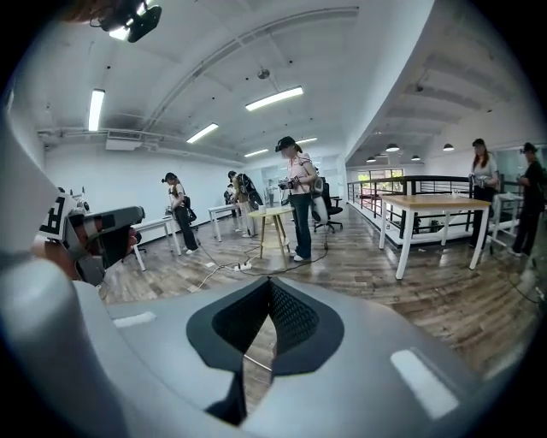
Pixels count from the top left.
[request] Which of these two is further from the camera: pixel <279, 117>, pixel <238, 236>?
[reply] Pixel <279, 117>.
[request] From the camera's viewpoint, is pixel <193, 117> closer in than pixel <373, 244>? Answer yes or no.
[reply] No.
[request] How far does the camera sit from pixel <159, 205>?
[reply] About 3.27 m.
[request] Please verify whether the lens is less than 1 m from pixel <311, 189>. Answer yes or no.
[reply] No.
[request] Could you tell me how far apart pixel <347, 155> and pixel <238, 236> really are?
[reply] About 4.89 m.
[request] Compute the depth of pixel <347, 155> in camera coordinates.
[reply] About 4.35 m.
